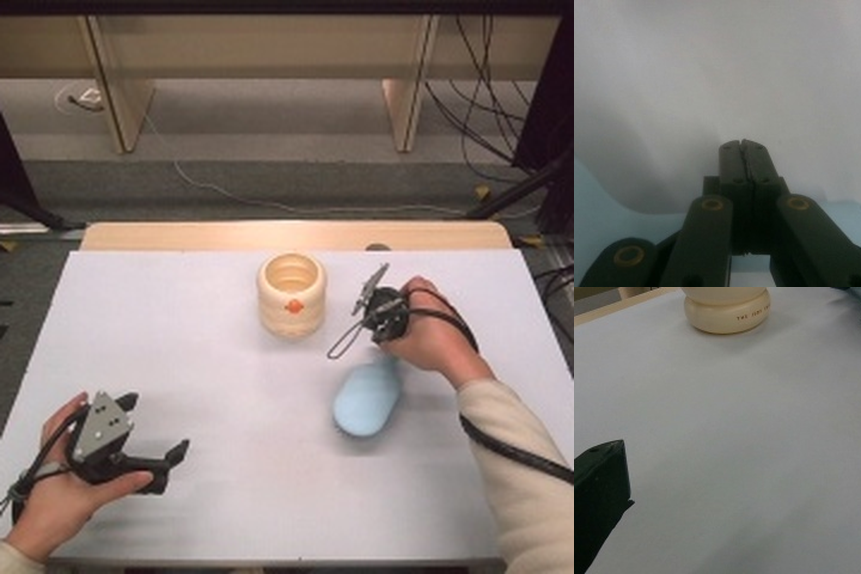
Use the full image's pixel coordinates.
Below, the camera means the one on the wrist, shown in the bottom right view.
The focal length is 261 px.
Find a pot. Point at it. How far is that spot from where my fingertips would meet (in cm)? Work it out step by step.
Where the fingertips would meet: at (750, 448), depth ≈ 11.4 cm
Pot: at (727, 308), depth ≈ 27.4 cm
Ahead = object depth - fingertip depth = 27.4 - 11.4 = 16.0 cm
Right of the fingertips ≈ -1.0 cm
Down from the fingertips ≈ -13.8 cm
Straight-line distance = sqrt(ahead^2 + right^2 + down^2) = sqrt(16.0^2 + (-1.0)^2 + (-13.8)^2) = 21.2 cm
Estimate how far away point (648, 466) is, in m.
0.184
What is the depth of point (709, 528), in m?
0.151
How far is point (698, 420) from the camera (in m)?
0.211
